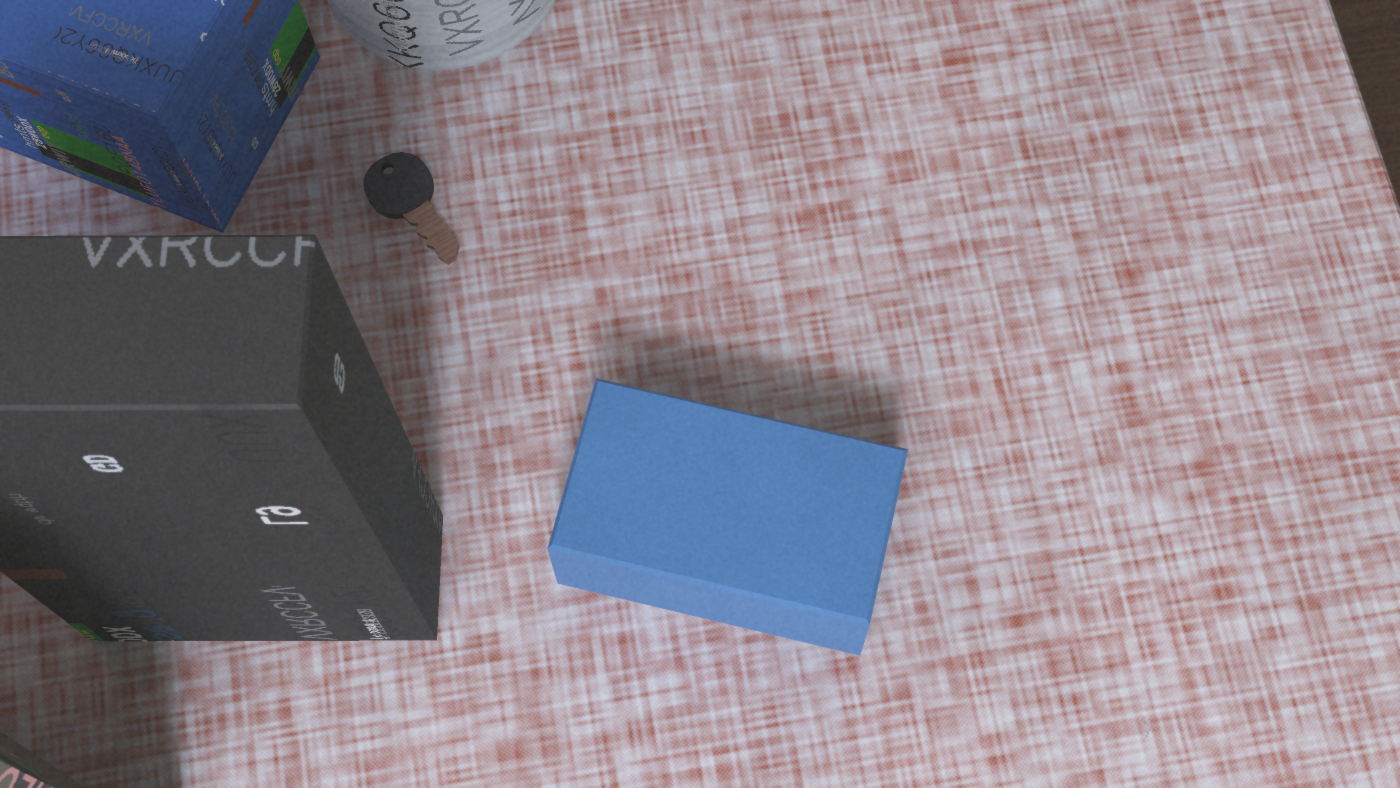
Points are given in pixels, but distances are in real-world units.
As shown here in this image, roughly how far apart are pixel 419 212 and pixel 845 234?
128mm

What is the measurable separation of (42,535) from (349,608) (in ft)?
0.289

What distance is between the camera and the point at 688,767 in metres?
0.513

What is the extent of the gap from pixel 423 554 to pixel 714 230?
0.138m

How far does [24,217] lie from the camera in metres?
0.573

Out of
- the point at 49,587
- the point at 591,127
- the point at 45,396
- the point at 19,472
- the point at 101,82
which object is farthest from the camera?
the point at 591,127

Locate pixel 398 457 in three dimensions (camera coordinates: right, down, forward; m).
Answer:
(-0.073, 0.015, 0.462)

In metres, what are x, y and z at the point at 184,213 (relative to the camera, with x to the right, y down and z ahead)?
(-0.154, -0.054, 0.568)

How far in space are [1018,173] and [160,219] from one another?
0.259 meters

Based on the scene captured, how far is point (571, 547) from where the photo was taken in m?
0.497

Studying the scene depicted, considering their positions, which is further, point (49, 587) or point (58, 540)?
point (49, 587)

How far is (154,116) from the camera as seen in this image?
505 mm

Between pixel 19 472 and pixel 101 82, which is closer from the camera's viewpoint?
pixel 19 472

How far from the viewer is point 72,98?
517 millimetres

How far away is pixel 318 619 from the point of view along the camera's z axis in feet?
1.650

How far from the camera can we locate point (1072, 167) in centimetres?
57.6

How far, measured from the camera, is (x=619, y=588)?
1.700 ft
